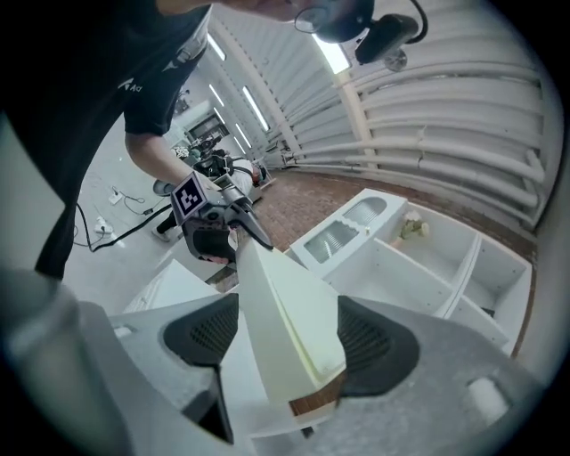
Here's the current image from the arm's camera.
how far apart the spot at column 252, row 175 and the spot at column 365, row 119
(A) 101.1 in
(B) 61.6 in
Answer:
(B)
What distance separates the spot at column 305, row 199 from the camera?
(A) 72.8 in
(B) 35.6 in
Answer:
(A)
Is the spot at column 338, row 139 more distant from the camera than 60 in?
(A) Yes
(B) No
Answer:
(A)
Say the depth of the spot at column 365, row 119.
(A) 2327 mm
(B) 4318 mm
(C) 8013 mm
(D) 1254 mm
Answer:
(D)
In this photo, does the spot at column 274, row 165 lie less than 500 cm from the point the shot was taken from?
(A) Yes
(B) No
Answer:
(A)
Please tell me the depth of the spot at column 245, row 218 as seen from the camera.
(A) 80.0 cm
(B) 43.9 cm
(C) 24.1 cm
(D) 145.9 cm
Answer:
(C)
